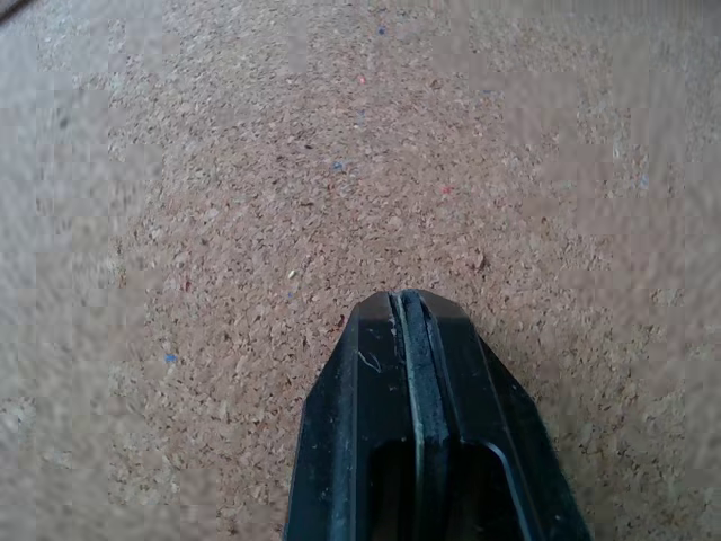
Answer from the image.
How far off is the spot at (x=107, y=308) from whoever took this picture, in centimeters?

10.9 cm

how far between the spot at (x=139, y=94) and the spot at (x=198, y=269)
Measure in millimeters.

72 mm

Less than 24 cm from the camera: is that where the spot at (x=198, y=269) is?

yep

